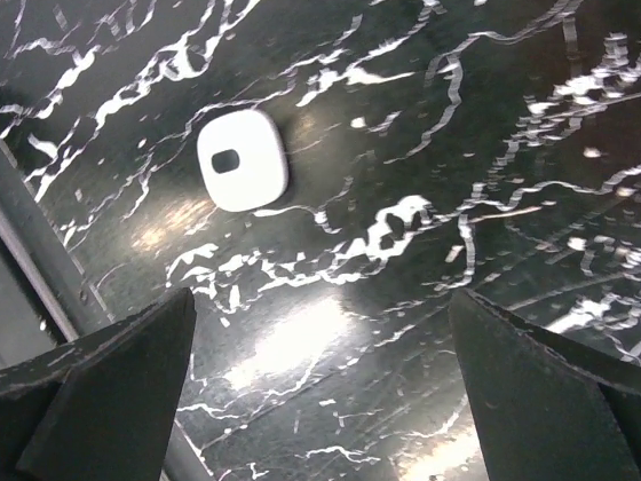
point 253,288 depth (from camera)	10.6 inches
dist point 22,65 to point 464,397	13.4 inches
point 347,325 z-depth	10.3 inches
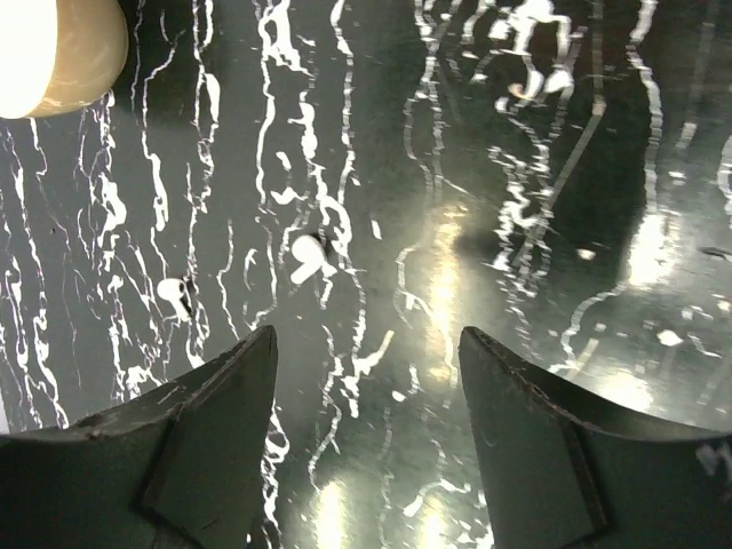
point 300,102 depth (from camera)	9.6 inches
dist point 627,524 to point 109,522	2.7 inches
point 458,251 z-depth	8.7 inches
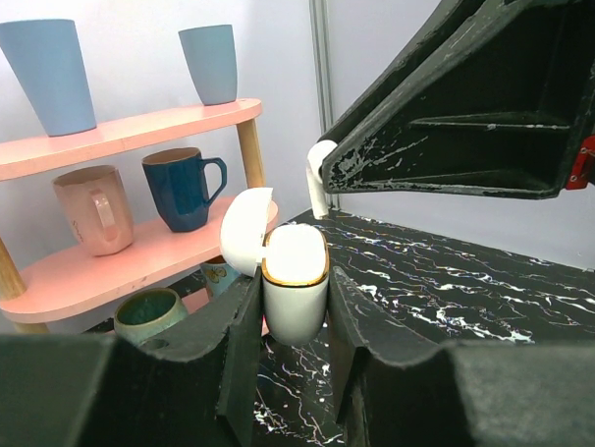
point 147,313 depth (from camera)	22.7 inches
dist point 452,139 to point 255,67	31.4 inches
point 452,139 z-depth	5.2 inches
